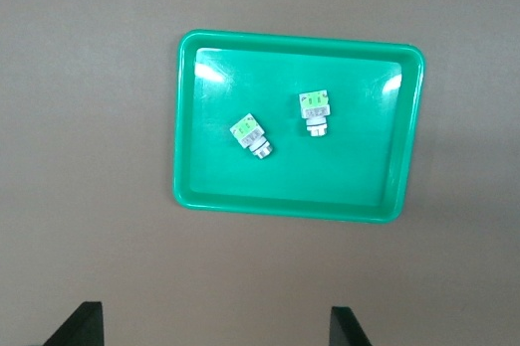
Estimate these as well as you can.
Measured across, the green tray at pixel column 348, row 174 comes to 0.336 m.
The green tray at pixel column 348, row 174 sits 0.581 m from the camera.
